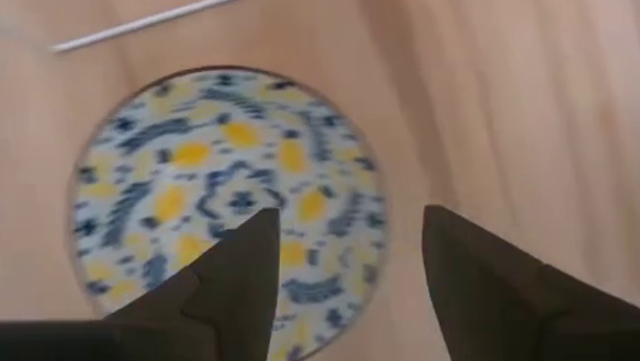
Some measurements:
How far forward is the patterned bowl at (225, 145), measured from the fingertips along where the gripper points? 105 millimeters.
How far does the patterned bowl sit to either side of the jaws? Left 51 millimeters.
